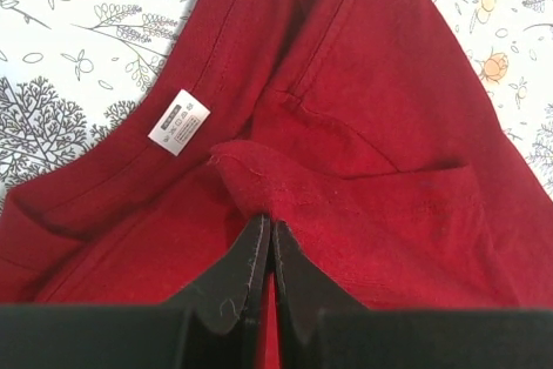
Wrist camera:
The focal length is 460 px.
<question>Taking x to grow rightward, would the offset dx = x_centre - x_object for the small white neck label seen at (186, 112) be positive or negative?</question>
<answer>Positive</answer>
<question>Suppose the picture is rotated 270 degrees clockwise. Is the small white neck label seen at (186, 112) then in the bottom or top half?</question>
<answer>Bottom</answer>
